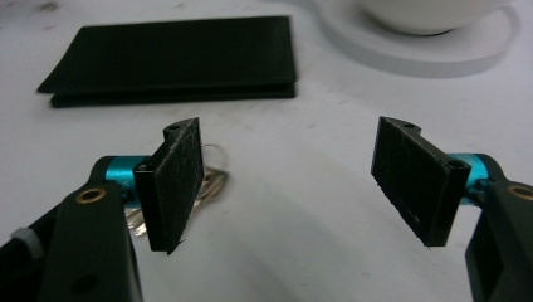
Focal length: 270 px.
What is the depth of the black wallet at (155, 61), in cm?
20.7
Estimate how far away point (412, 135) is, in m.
0.090
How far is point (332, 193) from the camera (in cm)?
15.3
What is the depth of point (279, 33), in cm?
22.2
